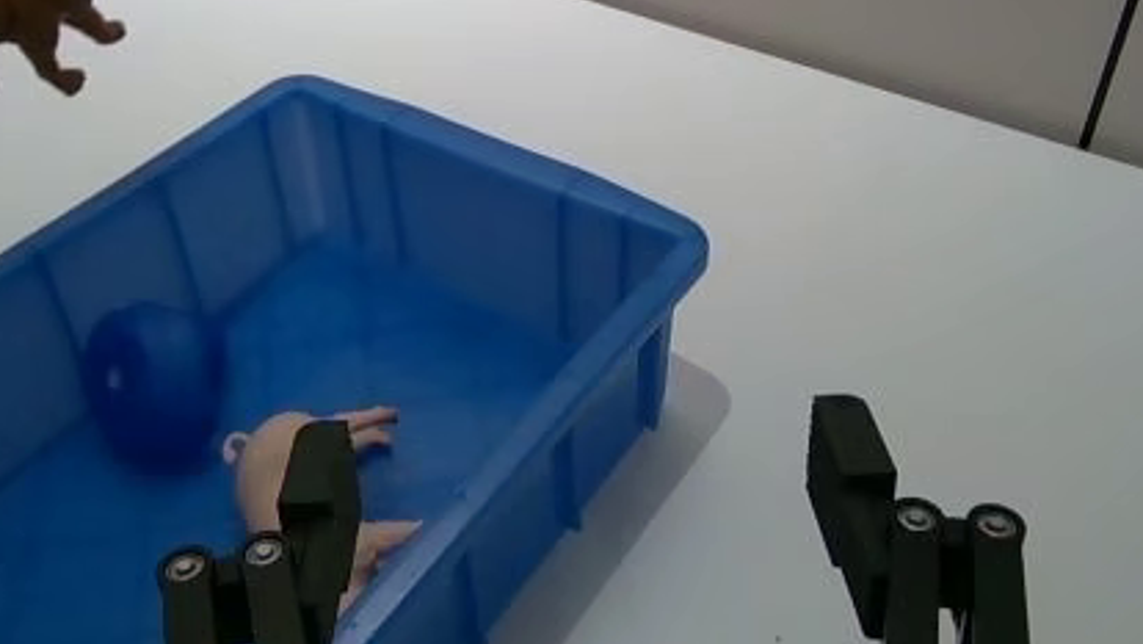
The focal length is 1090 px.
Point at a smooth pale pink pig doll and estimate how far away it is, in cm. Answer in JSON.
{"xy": [258, 454], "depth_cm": 31.6}
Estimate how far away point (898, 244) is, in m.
0.43
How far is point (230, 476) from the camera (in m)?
0.34
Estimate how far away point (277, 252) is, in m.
0.42
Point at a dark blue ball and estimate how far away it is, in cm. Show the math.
Pixel: (153, 360)
Endpoints: (153, 305), (153, 468)
Size in the image = 468 - 305 = 163 px
Actual size ≈ 5.1 cm
Depth = focal length · actual size / size in the image = 1090 · 5.1 / 163 = 34.1 cm
